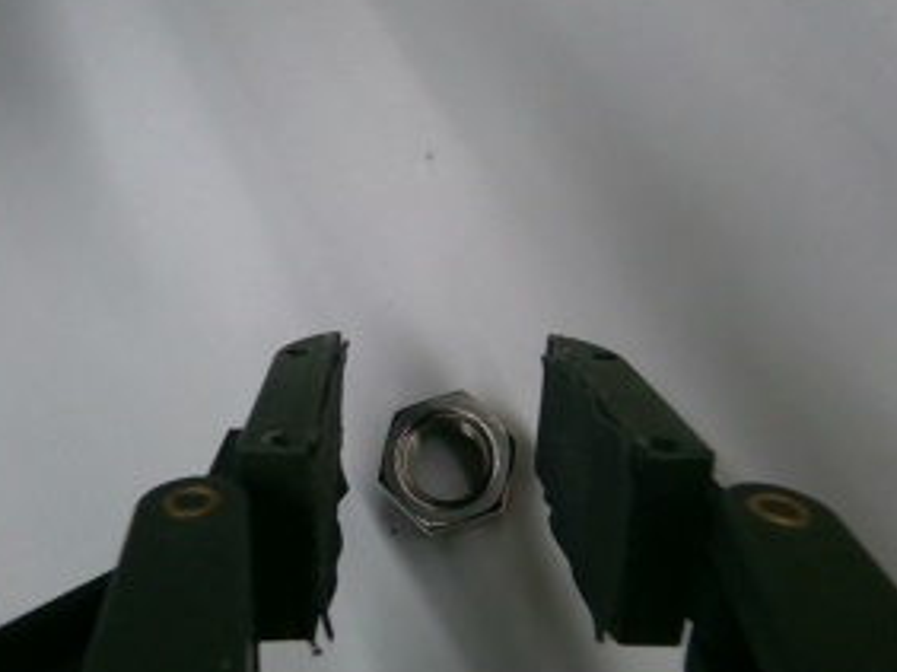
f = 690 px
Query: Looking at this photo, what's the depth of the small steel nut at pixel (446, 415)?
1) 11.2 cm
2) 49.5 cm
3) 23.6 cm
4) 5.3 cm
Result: 1
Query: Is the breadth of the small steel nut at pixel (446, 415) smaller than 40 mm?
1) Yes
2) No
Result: 1
